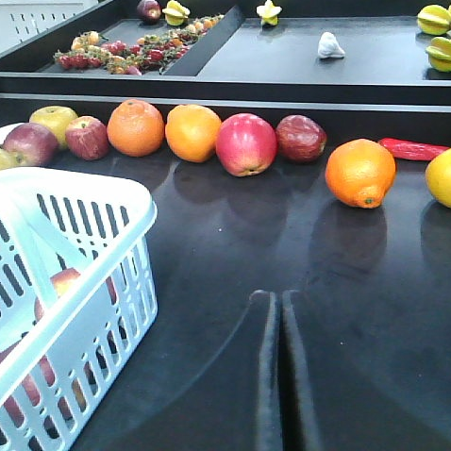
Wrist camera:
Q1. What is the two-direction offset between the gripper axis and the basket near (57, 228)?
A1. Left 23.1 centimetres; down 12.4 centimetres.

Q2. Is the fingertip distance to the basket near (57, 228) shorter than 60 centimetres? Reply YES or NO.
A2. YES.

